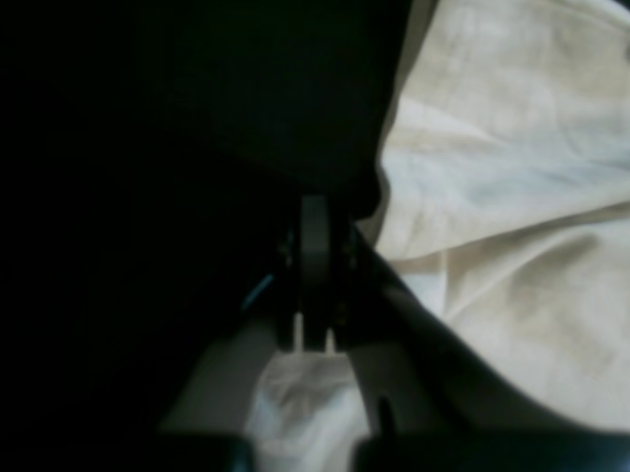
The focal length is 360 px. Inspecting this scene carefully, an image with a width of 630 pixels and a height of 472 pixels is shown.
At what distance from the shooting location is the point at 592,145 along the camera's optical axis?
0.419 feet

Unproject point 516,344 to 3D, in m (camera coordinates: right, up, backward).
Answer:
(0.070, -0.038, -0.127)

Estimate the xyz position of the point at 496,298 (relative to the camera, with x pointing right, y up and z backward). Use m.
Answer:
(0.063, -0.022, -0.126)

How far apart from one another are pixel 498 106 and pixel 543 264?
57 mm

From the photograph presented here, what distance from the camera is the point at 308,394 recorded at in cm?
12.0

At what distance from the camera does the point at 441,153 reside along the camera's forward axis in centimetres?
12.3

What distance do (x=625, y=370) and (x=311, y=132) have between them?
0.138m

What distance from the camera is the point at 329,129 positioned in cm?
11.5

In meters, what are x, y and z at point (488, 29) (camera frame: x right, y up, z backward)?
(0.056, 0.067, -0.119)

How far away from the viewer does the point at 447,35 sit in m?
0.117

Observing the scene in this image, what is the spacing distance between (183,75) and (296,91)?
34 millimetres

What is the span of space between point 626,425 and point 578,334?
0.133ft

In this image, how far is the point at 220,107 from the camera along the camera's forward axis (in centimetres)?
11.0

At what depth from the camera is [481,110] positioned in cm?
12.3

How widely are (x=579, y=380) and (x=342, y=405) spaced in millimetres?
85

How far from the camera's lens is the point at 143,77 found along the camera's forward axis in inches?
4.25

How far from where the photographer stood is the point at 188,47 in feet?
0.355

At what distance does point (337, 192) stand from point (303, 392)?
6.7 cm
